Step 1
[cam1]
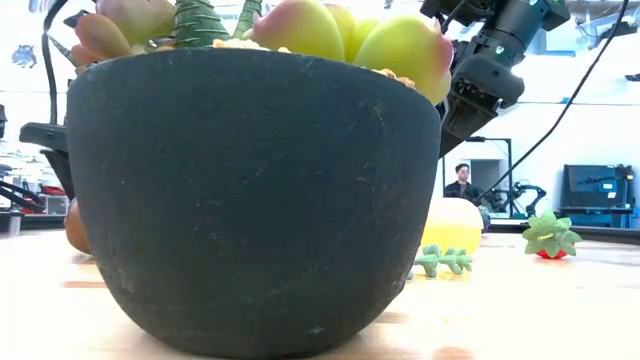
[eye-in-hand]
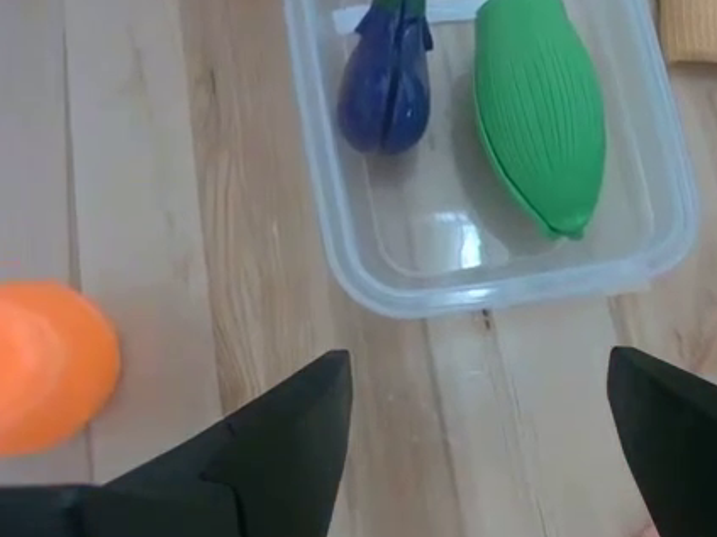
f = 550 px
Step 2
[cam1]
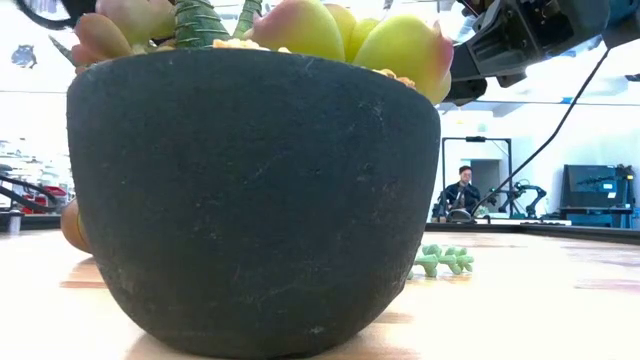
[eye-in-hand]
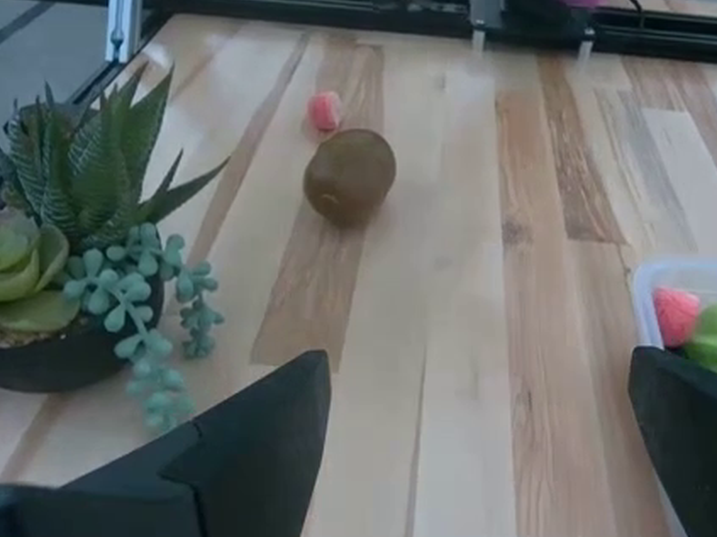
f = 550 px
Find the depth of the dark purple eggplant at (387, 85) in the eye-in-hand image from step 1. 19.2 centimetres
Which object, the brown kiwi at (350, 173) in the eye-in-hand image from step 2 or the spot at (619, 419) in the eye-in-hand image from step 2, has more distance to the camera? the brown kiwi at (350, 173) in the eye-in-hand image from step 2
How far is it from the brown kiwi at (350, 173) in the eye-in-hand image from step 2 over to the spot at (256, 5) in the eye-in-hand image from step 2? 32.5 centimetres
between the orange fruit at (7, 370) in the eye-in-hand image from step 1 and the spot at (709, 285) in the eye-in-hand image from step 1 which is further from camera the spot at (709, 285) in the eye-in-hand image from step 1
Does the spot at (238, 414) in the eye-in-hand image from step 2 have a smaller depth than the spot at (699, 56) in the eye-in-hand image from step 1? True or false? true
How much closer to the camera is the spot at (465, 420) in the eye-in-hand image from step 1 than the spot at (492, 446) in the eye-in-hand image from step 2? 4.6 centimetres
